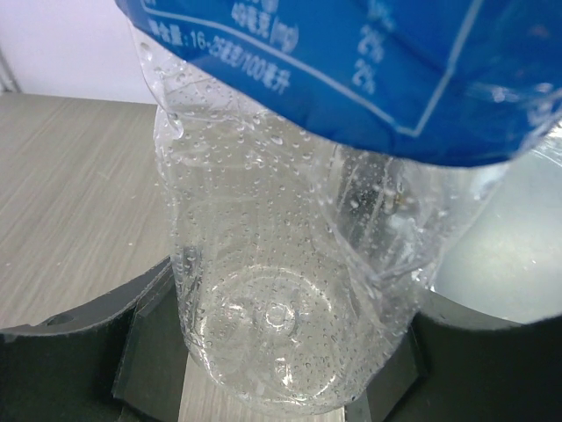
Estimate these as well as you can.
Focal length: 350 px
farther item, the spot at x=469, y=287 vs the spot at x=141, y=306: spot at x=469, y=287
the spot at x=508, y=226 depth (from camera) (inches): 21.4
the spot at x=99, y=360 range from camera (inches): 2.6
